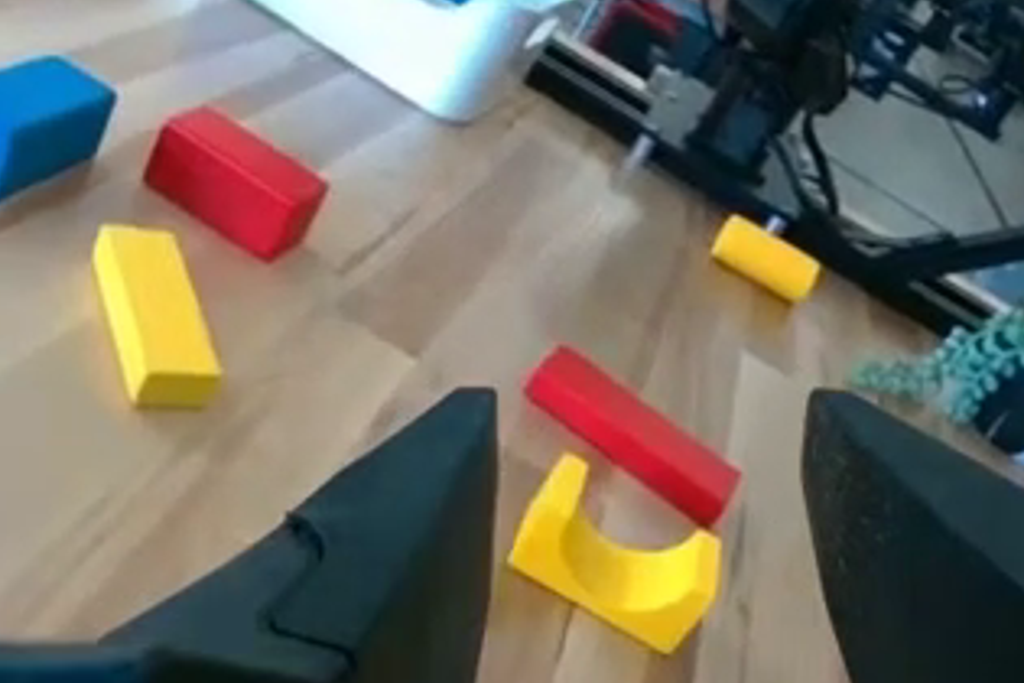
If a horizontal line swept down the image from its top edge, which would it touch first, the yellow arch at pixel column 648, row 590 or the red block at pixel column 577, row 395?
the red block
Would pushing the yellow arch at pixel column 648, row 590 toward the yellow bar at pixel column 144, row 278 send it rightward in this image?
no
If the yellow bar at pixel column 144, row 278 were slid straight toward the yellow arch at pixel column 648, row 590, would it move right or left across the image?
right
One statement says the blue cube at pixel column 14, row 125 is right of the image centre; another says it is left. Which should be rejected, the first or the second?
the first
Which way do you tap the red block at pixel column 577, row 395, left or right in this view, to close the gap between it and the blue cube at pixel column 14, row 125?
left
